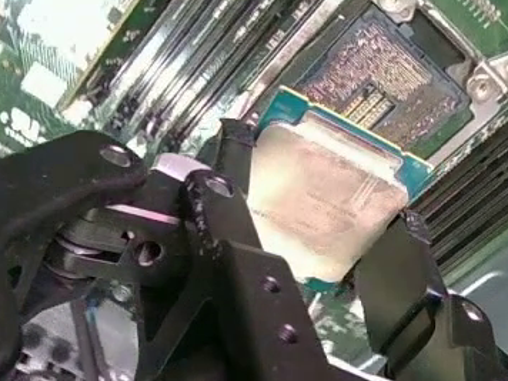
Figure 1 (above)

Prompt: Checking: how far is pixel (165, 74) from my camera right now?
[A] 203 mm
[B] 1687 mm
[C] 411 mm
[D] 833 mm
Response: A

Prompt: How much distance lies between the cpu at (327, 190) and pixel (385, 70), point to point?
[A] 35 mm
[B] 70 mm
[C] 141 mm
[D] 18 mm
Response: B

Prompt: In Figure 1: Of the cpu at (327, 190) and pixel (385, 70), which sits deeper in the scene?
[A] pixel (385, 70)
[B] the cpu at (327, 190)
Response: A

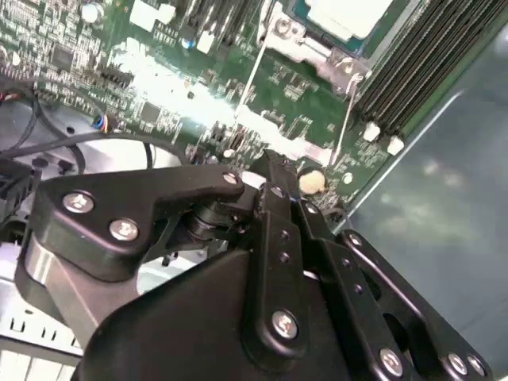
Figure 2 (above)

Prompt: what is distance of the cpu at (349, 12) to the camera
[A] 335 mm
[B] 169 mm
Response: B

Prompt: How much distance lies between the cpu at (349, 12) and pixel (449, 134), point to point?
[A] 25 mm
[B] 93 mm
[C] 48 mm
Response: B

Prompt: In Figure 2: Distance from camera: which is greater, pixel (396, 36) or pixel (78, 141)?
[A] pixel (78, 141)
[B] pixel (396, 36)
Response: A

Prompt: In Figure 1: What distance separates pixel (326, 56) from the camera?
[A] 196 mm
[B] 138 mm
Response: A

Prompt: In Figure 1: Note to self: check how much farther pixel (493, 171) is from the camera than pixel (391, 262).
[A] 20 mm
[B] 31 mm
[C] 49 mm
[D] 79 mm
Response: D

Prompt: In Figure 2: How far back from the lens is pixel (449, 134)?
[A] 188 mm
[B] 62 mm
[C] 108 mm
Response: A

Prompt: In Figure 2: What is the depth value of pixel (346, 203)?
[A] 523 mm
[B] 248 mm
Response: B

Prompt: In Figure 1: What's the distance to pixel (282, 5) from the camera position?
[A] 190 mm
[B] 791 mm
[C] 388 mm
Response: A

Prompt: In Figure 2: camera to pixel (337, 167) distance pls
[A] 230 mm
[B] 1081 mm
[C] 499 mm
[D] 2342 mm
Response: A

